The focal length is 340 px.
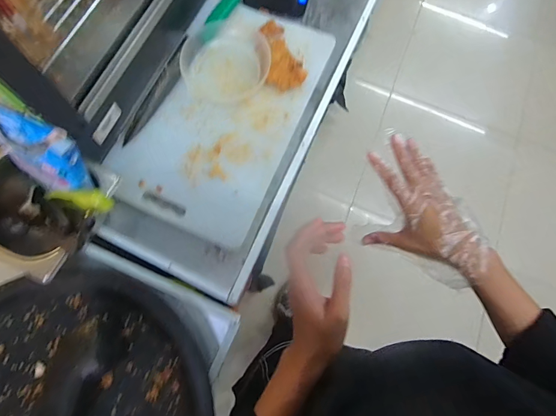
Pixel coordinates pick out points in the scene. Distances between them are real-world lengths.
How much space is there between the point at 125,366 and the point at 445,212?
0.441 meters

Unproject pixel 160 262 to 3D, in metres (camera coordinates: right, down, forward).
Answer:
(-0.186, 0.084, 0.539)

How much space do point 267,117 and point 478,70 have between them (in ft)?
6.076

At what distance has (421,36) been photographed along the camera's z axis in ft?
6.638

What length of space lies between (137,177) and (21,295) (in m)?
0.223

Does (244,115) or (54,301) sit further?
(244,115)

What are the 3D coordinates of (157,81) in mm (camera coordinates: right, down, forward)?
(-221, -232, 594)

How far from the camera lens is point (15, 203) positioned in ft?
1.687

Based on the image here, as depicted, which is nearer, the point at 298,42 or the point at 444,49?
the point at 298,42

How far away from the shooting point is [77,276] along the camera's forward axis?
0.457m

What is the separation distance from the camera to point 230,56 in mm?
595

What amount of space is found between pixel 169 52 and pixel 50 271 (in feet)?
1.379

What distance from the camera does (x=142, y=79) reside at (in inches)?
22.88

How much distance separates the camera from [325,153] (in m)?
1.579

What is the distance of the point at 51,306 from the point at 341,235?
1.285ft

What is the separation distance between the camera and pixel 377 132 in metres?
1.568

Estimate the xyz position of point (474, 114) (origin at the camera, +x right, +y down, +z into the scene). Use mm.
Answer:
(1126, -552, 2026)

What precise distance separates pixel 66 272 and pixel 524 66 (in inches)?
88.07

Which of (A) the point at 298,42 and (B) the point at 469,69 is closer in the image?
(A) the point at 298,42

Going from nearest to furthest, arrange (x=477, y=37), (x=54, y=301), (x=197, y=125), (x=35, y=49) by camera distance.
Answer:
1. (x=35, y=49)
2. (x=54, y=301)
3. (x=197, y=125)
4. (x=477, y=37)

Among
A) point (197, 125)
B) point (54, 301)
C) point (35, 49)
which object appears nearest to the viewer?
point (35, 49)

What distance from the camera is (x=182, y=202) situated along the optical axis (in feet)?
1.814

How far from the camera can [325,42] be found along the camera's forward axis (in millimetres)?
636
